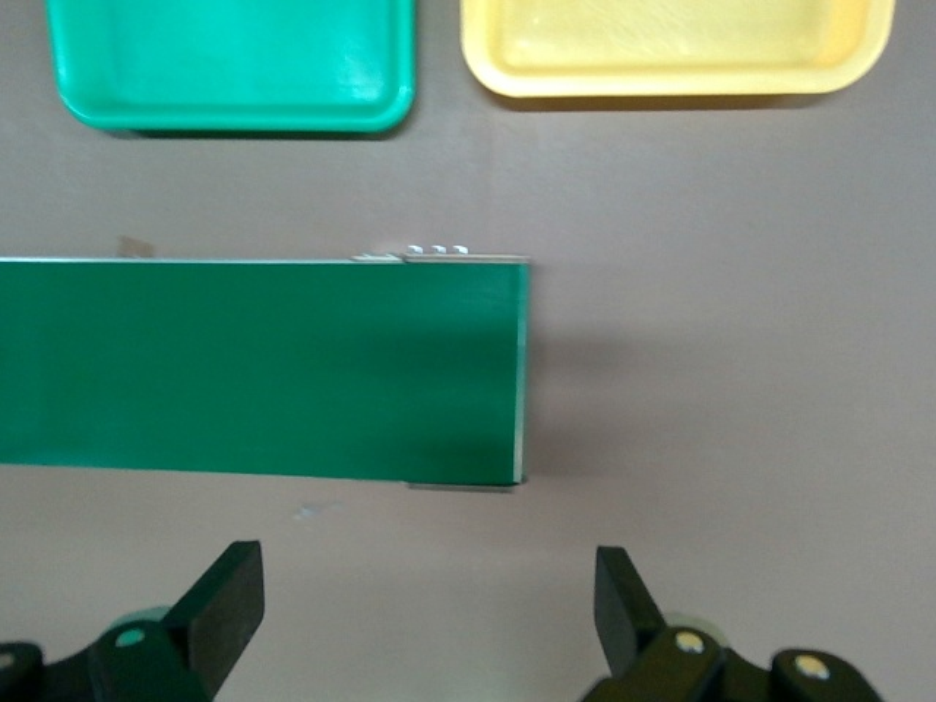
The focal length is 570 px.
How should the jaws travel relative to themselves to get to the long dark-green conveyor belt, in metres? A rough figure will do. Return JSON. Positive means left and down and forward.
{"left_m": 0.13, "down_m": -0.02, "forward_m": 0.22}
